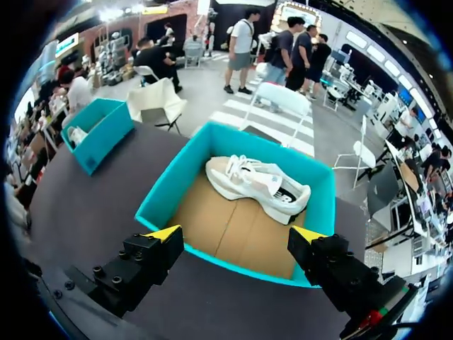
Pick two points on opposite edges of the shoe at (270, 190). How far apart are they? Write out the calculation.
Real size ≈ 27.7 cm
Edge pixels: (207, 162), (306, 206)
Size in pixels = √((306 − 207)² + (206 − 162)²) = 108 px
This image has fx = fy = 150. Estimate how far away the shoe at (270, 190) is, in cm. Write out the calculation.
Distance = focal length × real size / size in pixels = 150 × 27.7 / 108 = 38.5 cm
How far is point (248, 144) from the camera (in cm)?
39.6
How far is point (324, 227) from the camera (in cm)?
28.1
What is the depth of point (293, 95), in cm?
96.0
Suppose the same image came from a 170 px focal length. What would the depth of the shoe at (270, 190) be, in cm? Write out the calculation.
Distance = focal length × real size / size in pixels = 170 × 27.7 / 108 = 43.6 cm
